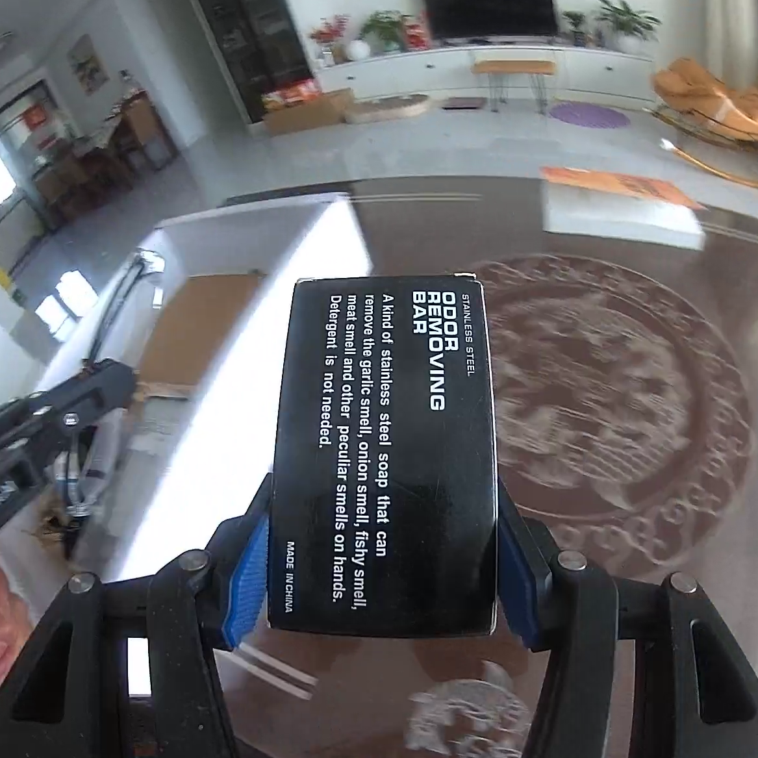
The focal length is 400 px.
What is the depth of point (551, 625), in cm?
6.2
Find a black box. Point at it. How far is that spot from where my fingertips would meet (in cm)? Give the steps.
Where the fingertips would meet: pixel (381, 489), depth ≈ 12.9 cm
Black box: pixel (384, 503), depth ≈ 9.7 cm
Forward = object depth - fingertip depth = 9.7 - 12.9 = -3.2 cm
Right of the fingertips ≈ 0.1 cm
Down from the fingertips ≈ -0.5 cm
Distance = √(forward² + right² + down²) = √((-3.2)² + 0.1² + (-0.5)²) = 3.2 cm
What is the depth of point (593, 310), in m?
0.339
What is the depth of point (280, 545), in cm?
9.5
